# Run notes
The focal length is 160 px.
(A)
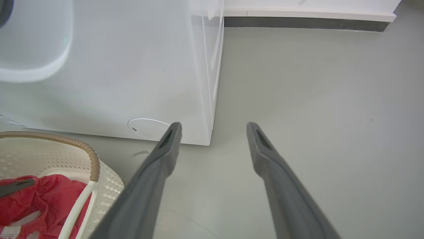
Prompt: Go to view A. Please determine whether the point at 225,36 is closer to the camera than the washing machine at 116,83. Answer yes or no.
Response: no

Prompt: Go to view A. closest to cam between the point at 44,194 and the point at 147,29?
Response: the point at 147,29

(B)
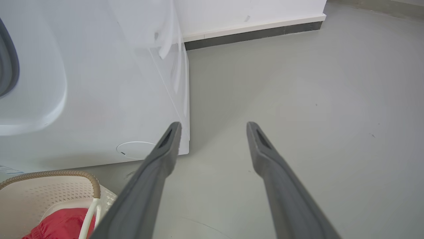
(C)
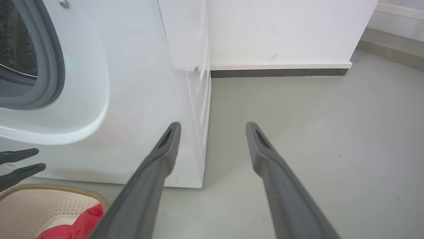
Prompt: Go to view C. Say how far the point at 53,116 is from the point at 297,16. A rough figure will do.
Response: 84 centimeters

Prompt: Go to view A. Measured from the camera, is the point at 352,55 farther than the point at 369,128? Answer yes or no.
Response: yes

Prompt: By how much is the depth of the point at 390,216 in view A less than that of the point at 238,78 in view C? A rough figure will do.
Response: 56 centimeters

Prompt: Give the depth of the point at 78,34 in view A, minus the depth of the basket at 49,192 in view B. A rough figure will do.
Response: -23 centimeters

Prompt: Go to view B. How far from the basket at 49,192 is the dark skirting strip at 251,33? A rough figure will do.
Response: 96 centimeters

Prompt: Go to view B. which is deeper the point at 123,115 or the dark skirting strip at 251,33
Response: the dark skirting strip at 251,33

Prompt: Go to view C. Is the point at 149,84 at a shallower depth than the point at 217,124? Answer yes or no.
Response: yes

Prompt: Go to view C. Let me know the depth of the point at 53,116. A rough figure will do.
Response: 29 centimeters

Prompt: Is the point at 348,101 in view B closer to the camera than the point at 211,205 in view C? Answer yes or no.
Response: no

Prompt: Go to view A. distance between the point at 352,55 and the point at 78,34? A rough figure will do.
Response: 80 centimeters

